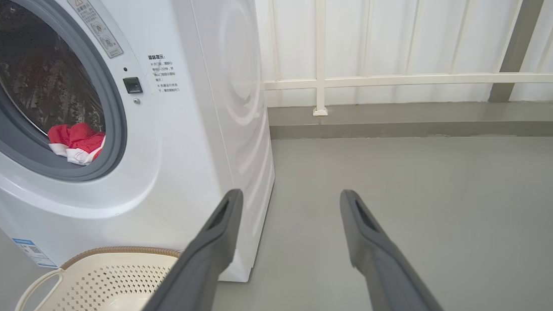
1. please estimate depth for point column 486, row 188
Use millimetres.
737 millimetres, roughly.
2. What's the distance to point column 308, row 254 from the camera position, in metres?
I'd estimate 0.619 metres.
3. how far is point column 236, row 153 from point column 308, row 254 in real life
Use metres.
0.328 metres
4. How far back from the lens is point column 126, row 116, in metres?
About 0.379 metres.
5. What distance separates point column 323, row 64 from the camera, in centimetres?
Looks like 108.7 centimetres.
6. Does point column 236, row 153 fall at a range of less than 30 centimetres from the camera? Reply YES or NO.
NO
